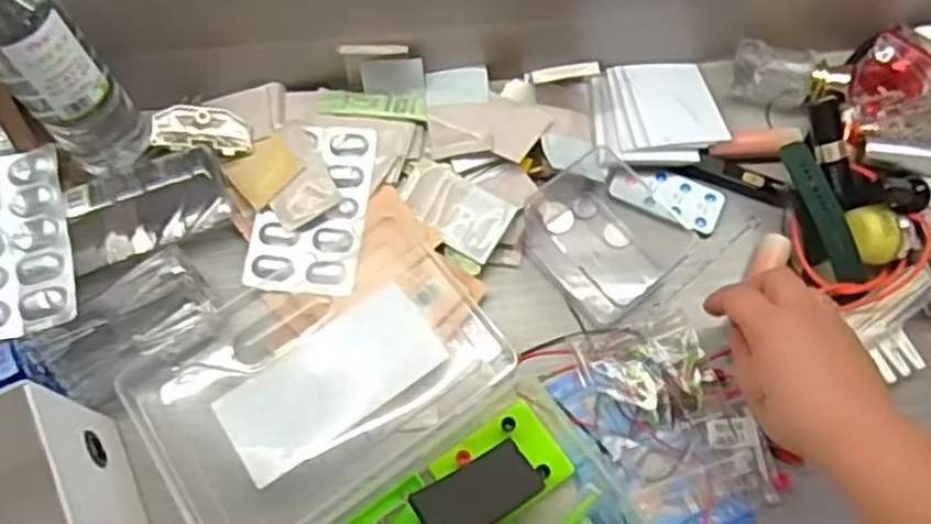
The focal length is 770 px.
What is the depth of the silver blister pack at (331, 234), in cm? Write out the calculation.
Edges: (326, 127), (295, 293)
Real size across the line of sight ≈ 12.8 cm
Size in pixels = √((326 − 295)² + (293 − 127)²) = 169 px
Depth = focal length × real size / size in pixels = 770 × 12.8 / 169 = 58.3 cm
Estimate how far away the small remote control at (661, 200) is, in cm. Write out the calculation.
Edges: (615, 172), (720, 217)
Real size across the line of sight ≈ 8.9 cm
Size in pixels = √((720 − 615)² + (217 − 172)²) = 114 px
Depth = focal length × real size / size in pixels = 770 × 8.9 / 114 = 60.1 cm
